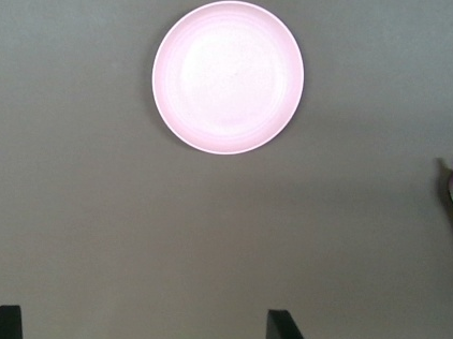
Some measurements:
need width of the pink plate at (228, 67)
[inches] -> Maybe 7.8 in.
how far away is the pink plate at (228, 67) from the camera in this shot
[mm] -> Roughly 560 mm from the viewpoint.
